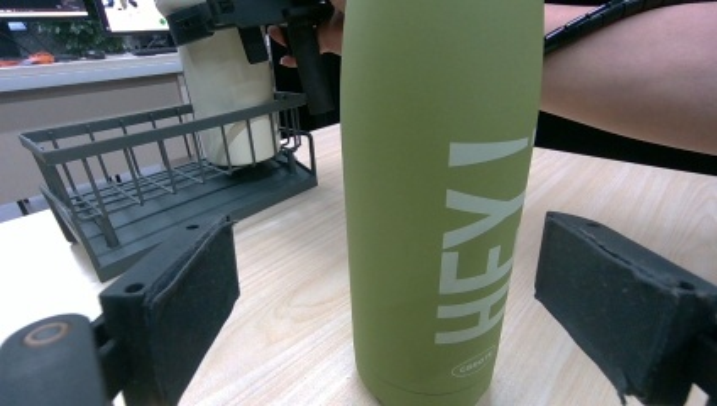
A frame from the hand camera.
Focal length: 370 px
the depth at the basket at [127, 144]? -> That's 268mm.
How distant is the bottle at [438, 170] from the basket at [127, 144]? -> Close to 252mm.
What depth does the camera see the spot at pixel [173, 337] at? -> It's roughly 69mm from the lens.
Give me the depth of the bottle at [438, 170]. -> It's 109mm away.
Is the spot at pixel [366, 293] further away from the camera than the spot at pixel [330, 225]? Return a boolean. -> False
Camera distance of the spot at pixel [596, 100]? -> About 236mm from the camera.
